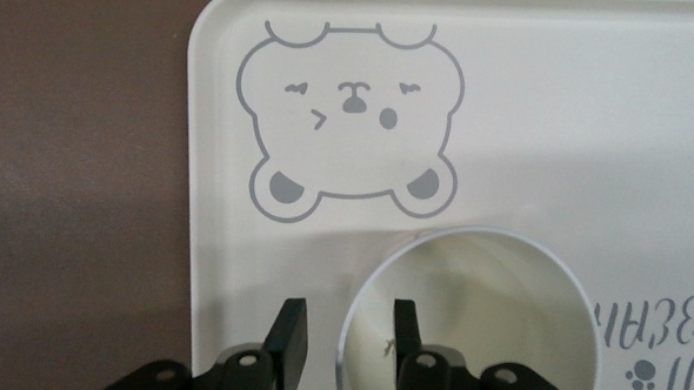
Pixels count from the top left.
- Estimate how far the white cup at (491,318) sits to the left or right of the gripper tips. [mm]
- 60mm to the right, more or less.
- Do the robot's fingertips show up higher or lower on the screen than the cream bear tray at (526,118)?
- The robot's fingertips are lower in the shot.
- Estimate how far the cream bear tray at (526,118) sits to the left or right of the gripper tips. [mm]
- 82mm to the right, more or less.
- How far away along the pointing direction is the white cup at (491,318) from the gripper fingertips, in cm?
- About 3.5cm.
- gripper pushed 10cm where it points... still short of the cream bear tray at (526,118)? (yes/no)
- no
